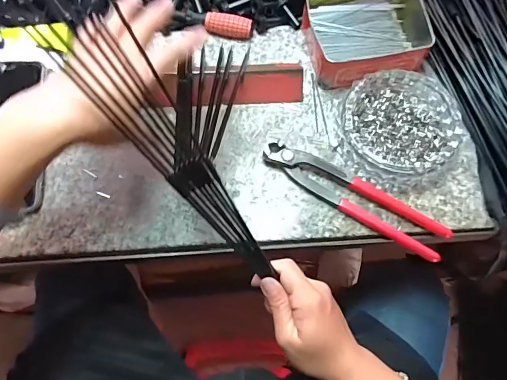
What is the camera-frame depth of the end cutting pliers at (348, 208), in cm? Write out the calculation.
Edges: (262, 154), (439, 254)
Real size across the line of sight ≈ 20.5 cm
Size in pixels = √((439 − 262)² + (254 − 154)²) = 203 px
Focal length ≈ 390 px
Depth = focal length × real size ÷ size in pixels = 390 × 20.5 ÷ 203 = 39.4 cm
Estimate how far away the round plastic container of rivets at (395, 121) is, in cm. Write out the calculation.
Edges: (343, 125), (462, 125)
Real size across the line of sight ≈ 12.4 cm
Size in pixels = 462 − 343 = 119 px
Depth = focal length × real size ÷ size in pixels = 390 × 12.4 ÷ 119 = 40.6 cm
